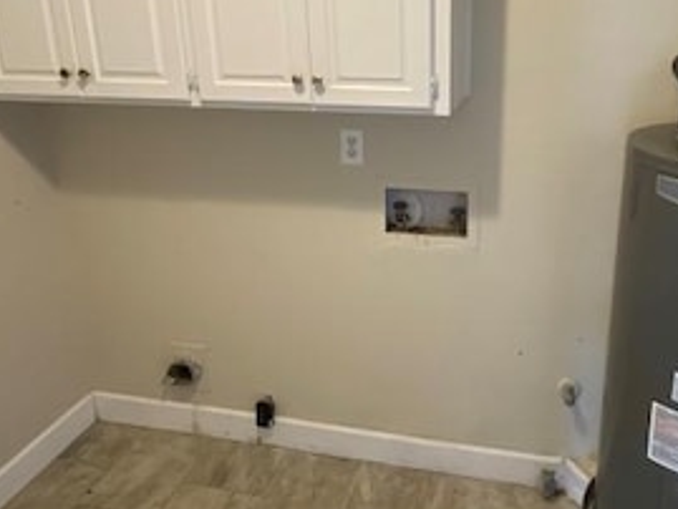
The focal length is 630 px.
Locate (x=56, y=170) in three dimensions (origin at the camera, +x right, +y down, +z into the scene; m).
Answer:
(-0.97, -0.32, 2.32)

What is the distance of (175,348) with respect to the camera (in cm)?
249

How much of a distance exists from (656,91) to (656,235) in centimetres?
52

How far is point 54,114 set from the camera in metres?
2.25

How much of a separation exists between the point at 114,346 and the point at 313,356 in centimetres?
81

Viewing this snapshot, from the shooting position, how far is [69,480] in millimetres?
2424

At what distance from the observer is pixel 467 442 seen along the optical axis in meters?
2.23

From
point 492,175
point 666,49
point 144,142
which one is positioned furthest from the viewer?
point 144,142

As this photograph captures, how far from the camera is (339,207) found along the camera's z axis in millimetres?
2057

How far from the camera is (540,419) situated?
210 centimetres

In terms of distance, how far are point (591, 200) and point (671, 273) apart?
20.1 inches

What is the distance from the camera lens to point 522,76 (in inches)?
66.7

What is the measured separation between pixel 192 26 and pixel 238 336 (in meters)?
1.15

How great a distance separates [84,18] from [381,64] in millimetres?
843

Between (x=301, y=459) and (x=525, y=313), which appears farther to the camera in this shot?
(x=301, y=459)

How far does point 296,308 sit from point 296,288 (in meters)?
0.08

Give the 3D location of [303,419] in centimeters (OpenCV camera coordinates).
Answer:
(-10, 57, 242)

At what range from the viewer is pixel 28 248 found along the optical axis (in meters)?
2.27

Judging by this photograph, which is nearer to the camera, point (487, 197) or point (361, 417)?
point (487, 197)

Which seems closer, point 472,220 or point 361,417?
point 472,220

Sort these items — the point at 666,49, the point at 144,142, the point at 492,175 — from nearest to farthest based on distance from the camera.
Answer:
the point at 666,49
the point at 492,175
the point at 144,142

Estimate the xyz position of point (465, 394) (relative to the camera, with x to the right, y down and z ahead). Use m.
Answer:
(0.44, 0.45, 2.16)

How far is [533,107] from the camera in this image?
1722 millimetres
